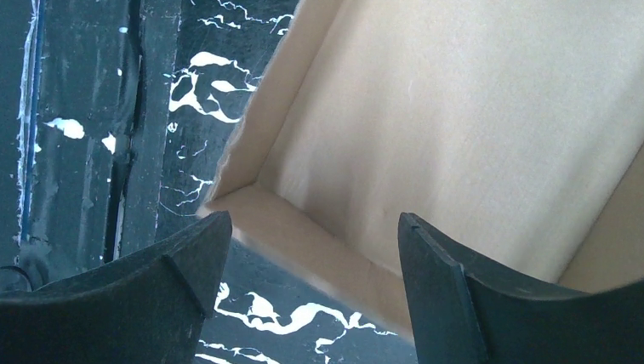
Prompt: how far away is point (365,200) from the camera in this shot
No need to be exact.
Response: 22 cm

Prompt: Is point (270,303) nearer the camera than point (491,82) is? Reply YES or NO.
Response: NO

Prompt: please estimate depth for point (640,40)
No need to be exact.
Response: 18 cm

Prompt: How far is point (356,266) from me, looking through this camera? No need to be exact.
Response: 20 cm

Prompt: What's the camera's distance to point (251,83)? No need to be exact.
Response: 22 cm

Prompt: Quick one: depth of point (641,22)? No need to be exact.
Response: 18 cm

